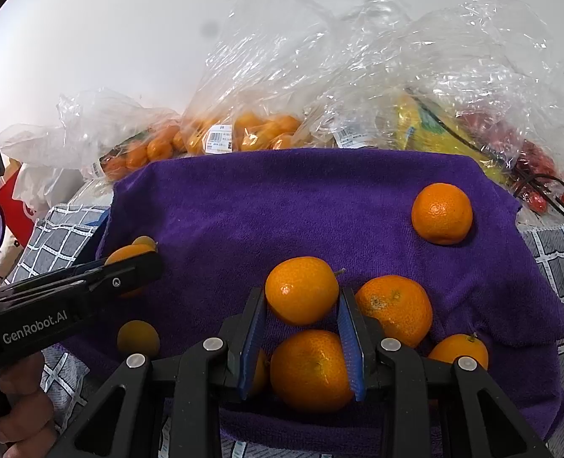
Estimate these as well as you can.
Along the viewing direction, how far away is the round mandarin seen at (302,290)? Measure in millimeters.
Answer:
105 millimeters
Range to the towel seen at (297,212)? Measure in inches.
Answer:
8.2 inches
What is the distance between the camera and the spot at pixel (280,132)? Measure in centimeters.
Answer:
27.4 centimeters
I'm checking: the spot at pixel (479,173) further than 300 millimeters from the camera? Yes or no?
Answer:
no
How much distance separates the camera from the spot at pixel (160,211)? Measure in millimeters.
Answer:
242 millimeters
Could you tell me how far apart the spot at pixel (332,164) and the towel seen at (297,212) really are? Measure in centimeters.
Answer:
5.1 centimeters
